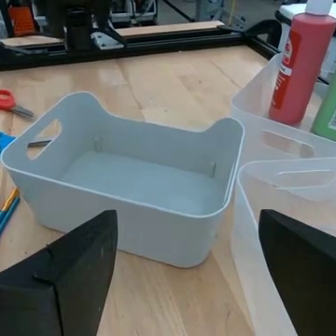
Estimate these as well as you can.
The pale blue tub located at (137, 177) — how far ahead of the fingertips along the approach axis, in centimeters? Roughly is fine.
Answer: 23 cm
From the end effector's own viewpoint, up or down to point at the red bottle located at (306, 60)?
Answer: up
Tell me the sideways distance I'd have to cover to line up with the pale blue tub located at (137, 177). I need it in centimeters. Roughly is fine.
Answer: 3 cm to the left
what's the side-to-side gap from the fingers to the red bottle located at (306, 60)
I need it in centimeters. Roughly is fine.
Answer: 17 cm to the right
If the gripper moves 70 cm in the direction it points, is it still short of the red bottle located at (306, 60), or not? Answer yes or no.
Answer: no
